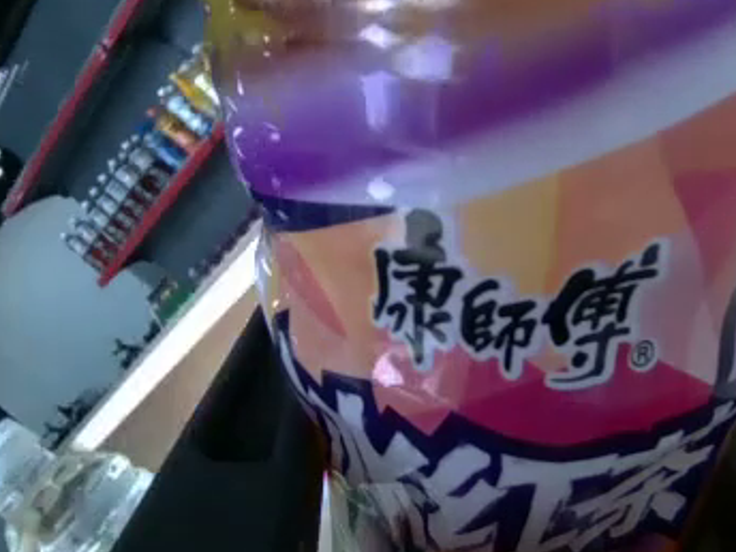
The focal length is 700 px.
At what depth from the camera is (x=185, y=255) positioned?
2595 millimetres

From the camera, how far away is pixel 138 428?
2.511 feet

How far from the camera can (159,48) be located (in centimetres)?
223.8

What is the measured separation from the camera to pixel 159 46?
223.5cm

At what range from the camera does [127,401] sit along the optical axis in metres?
0.69

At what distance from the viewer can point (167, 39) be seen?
222.0 centimetres

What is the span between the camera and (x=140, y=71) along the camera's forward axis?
2282 mm

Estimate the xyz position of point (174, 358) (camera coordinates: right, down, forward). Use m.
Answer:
(-0.174, 0.075, 0.657)

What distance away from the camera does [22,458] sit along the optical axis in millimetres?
339

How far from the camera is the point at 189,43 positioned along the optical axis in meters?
2.23
